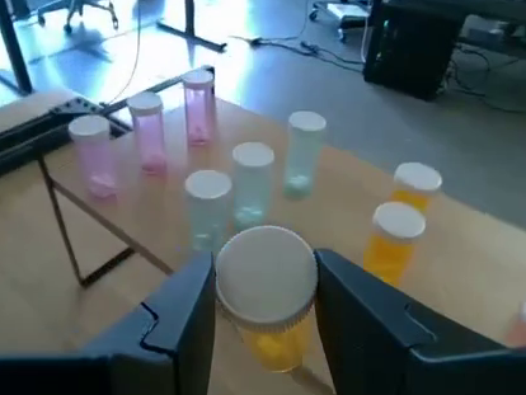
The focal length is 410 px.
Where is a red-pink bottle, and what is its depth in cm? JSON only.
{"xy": [200, 95], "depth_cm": 35.1}
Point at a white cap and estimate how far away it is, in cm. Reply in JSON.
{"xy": [264, 261], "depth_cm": 10.3}
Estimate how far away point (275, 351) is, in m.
0.133
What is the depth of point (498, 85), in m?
2.699
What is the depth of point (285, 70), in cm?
277.6
